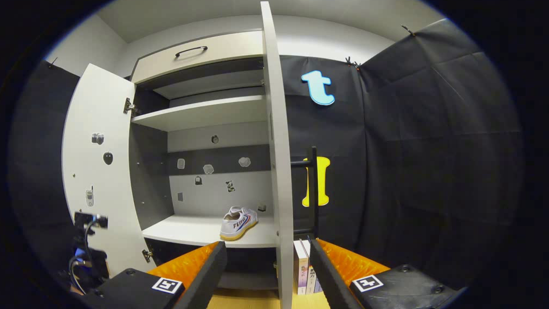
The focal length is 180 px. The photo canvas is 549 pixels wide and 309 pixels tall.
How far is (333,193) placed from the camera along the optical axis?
98.8 cm

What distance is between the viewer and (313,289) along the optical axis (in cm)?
46.5

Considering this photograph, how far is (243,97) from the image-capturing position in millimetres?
463

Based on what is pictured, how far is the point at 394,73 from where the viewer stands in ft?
2.30

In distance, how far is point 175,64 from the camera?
0.43 metres

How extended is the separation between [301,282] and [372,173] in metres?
0.83

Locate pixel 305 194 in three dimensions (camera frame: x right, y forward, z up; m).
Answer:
(0.181, 0.974, -0.260)

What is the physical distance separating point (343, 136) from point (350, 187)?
0.36m

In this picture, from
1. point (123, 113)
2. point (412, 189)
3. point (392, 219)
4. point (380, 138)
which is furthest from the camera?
point (380, 138)

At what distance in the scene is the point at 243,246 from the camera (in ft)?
1.36

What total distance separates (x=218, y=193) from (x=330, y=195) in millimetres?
652

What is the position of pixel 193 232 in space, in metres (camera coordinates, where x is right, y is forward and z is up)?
(-0.272, 0.481, -0.295)

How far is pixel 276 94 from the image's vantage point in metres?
0.18

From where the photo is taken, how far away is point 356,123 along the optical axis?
102.5 cm

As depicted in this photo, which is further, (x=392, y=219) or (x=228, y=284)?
(x=392, y=219)

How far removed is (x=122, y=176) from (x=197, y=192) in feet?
1.21

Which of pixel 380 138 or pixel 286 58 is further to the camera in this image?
pixel 286 58

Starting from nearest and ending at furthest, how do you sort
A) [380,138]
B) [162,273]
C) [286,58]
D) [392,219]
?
[162,273], [392,219], [380,138], [286,58]

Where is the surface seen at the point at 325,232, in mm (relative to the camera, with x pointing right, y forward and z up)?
(336, 973, -556)

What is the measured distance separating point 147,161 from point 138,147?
7.9 cm

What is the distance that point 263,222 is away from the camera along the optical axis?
59.8 cm

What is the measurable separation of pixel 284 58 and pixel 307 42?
30.6 centimetres
